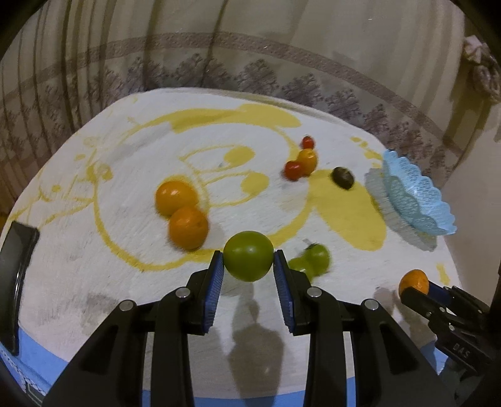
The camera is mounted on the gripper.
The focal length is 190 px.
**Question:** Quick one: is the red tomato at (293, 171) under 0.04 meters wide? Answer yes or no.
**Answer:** yes

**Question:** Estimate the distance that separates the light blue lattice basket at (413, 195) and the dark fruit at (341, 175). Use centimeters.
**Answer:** 12.2 centimeters

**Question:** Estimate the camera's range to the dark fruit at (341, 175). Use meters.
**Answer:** 0.280 meters

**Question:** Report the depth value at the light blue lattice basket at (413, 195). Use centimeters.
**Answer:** 19.9 centimeters

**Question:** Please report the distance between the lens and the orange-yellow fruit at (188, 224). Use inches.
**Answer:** 6.2 inches

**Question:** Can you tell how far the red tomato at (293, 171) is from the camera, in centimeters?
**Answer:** 26.0 centimeters

